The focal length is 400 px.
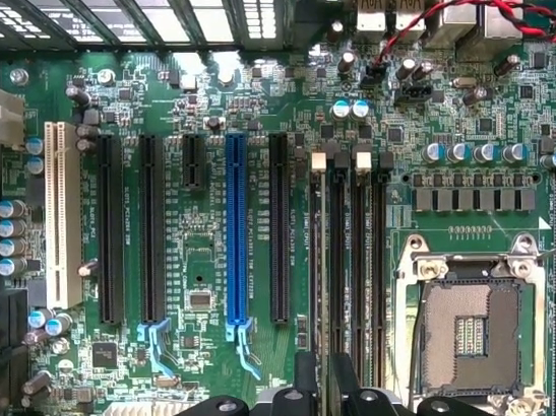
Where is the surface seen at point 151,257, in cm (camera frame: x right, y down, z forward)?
(-6.1, 2.4, 19.5)

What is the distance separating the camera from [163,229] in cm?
19.8

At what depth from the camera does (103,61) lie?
19.9cm

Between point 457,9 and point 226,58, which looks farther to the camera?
point 226,58

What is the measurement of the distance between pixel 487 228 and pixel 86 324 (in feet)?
0.67

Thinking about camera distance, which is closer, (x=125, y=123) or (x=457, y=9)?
(x=457, y=9)

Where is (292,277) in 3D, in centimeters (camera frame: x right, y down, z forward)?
(0.7, 3.5, 19.8)

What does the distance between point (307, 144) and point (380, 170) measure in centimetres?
3.9

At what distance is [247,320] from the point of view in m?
0.20

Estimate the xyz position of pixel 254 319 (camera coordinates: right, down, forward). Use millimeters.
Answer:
(-12, 55, 198)

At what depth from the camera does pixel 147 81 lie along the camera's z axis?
199 millimetres

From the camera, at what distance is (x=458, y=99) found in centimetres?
19.7

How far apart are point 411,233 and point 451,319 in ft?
0.16

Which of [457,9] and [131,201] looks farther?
[131,201]

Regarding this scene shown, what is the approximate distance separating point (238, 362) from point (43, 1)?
6.97 inches

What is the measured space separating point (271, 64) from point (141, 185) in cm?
8.7

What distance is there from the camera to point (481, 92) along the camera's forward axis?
0.602 feet

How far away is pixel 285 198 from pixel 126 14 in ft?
0.34

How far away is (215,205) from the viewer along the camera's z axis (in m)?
0.20

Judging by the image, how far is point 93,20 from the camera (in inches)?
6.76

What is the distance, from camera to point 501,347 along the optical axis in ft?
0.64
